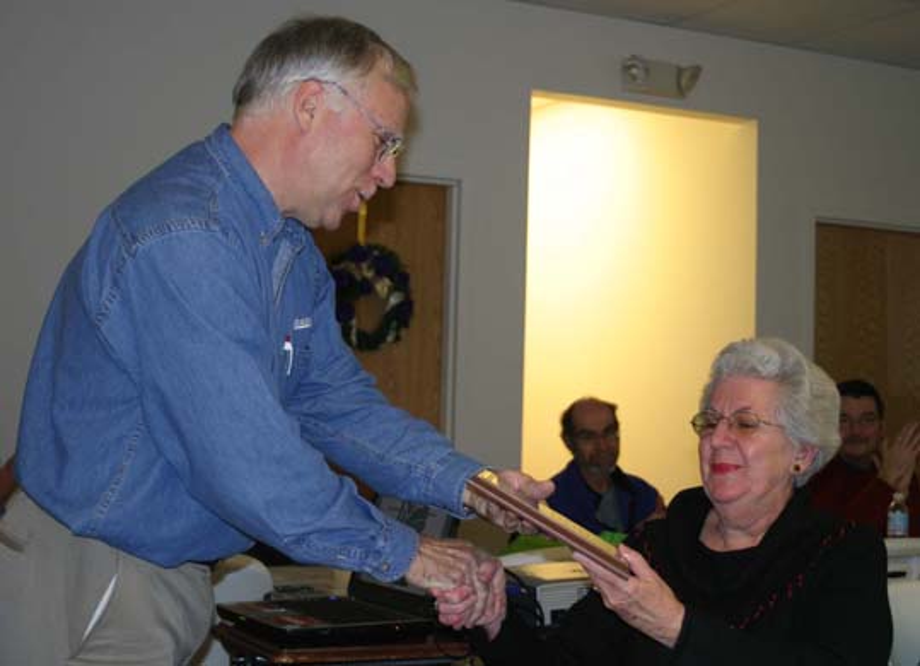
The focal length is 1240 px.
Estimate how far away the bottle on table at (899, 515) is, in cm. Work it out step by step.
Endpoints: (897, 491), (897, 537)
Real size ≈ 14.4 cm
Size in pixels = 537 − 491 = 46 px
Distance = focal length × real size / size in pixels = 1240 × 14.4 / 46 = 388.2 cm
